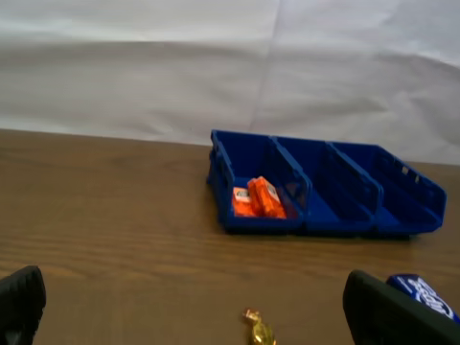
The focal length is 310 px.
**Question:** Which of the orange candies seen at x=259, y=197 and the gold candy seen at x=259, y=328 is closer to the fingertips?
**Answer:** It's the gold candy.

